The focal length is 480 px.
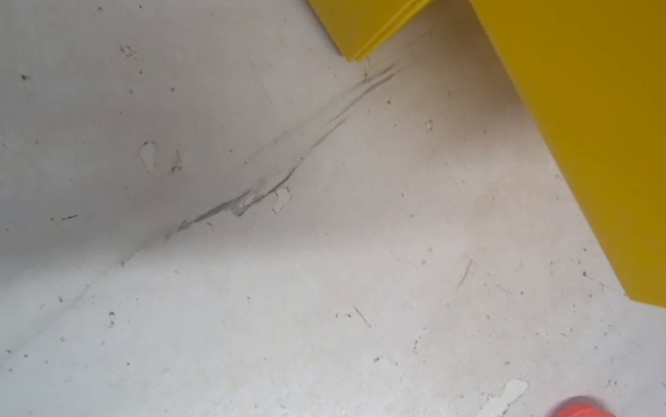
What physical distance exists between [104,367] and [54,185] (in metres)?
0.07

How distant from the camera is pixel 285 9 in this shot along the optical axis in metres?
0.21

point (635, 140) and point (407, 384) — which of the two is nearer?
point (635, 140)

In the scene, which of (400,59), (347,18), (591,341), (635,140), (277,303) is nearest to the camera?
(635,140)

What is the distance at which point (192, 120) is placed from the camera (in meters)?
0.20

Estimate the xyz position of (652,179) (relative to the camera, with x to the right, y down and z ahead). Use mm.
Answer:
(80, -6, 126)

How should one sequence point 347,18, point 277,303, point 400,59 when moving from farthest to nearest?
point 400,59 → point 277,303 → point 347,18

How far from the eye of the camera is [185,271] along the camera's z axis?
194 millimetres

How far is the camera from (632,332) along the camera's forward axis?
26.2 cm

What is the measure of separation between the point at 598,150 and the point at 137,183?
0.521 feet

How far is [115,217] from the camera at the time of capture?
0.614ft

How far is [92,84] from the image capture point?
187 mm

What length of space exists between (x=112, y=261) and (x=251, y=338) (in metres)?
0.06

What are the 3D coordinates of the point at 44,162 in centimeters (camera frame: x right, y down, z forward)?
(-10.9, -1.6, 18.1)

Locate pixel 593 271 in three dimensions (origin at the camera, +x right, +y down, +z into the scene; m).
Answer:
(0.135, 0.032, 0.255)

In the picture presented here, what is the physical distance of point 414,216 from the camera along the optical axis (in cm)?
22.6

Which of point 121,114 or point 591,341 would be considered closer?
point 121,114

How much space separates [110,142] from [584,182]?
166mm

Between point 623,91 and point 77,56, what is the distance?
0.593 ft

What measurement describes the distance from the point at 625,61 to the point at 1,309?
209mm

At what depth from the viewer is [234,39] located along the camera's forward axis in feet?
0.67

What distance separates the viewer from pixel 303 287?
0.21 m

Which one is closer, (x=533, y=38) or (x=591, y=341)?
(x=533, y=38)
